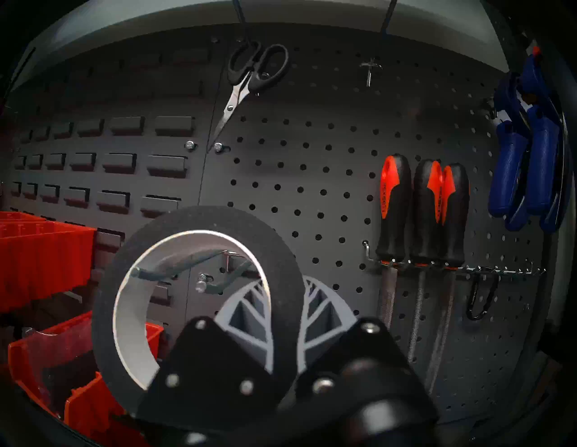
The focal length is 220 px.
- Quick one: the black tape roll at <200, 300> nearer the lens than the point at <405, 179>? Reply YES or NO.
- NO
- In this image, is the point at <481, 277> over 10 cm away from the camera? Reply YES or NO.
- YES
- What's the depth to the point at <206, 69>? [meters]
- 0.25 m
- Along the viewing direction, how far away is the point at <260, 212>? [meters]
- 0.24 m
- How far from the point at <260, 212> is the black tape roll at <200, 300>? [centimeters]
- 12 cm
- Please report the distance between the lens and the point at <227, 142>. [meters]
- 0.25 m
